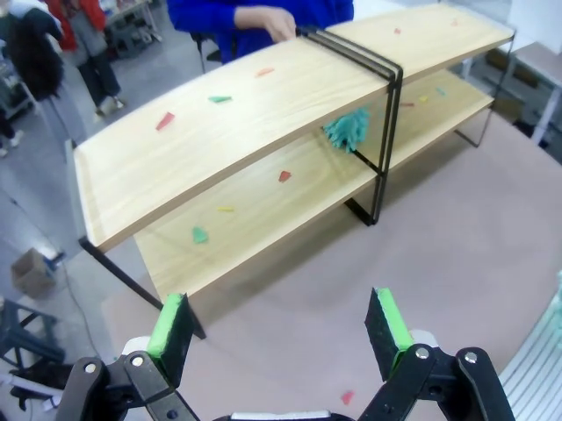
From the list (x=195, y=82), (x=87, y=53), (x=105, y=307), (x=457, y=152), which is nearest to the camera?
(x=195, y=82)

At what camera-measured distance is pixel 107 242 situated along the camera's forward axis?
282 millimetres

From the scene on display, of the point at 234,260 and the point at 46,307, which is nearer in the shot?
the point at 234,260

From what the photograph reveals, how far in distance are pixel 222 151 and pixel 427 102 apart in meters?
0.504

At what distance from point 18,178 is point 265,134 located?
3.230 meters

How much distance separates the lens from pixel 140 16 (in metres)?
3.289

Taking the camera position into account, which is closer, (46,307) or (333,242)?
(333,242)

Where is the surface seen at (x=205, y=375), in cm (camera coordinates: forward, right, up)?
(51.2, -13.5, -28.9)

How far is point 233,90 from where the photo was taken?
0.392 m

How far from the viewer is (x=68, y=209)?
197.6 cm

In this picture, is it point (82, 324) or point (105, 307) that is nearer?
point (105, 307)

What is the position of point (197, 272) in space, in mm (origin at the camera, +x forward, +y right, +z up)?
(455, -124, -84)

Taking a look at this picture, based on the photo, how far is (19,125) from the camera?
2968mm

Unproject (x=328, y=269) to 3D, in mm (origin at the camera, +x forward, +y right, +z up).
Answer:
(604, 92, -105)

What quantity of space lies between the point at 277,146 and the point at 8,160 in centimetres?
380.4

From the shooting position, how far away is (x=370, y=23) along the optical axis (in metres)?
0.491

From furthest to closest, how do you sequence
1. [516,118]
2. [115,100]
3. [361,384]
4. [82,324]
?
[115,100]
[516,118]
[82,324]
[361,384]

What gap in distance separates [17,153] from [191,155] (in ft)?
12.055

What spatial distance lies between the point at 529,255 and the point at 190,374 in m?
0.739

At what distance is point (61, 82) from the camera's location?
175.5 centimetres

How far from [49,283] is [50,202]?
78.9 centimetres

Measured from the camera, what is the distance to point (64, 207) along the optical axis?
1989 mm

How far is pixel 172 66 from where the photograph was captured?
9.854 feet
